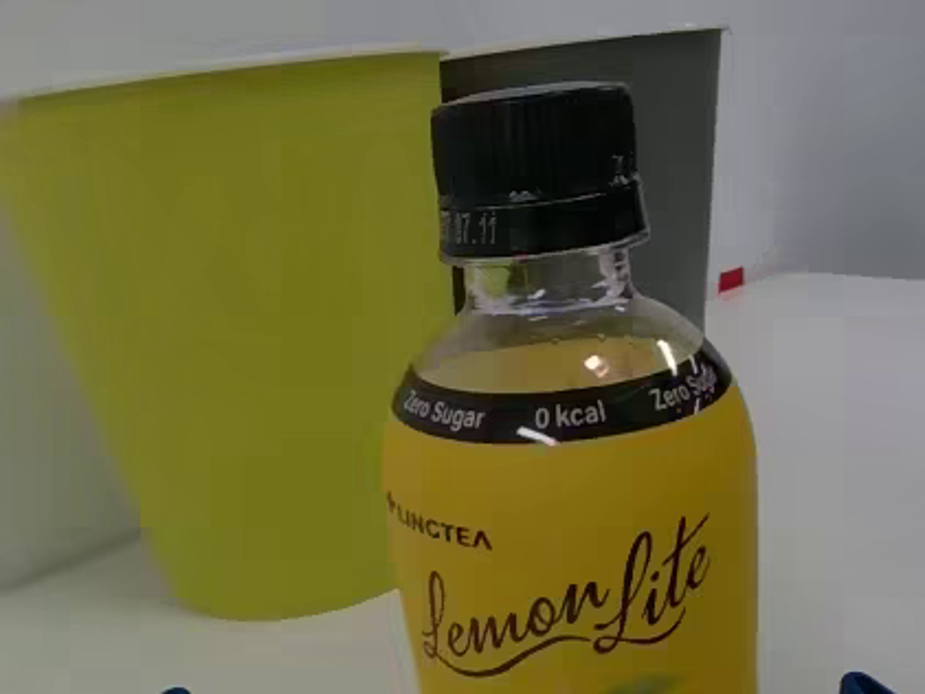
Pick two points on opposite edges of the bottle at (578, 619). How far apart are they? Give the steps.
Actual size ≈ 5.8 cm
Edge pixels: (407, 631), (756, 608)
Size in the image = sqrt((756 - 407)^2 + (631 - 608)^2) = 350 px
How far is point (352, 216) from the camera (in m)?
0.33
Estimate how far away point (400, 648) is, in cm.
36.2
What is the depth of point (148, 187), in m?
0.30
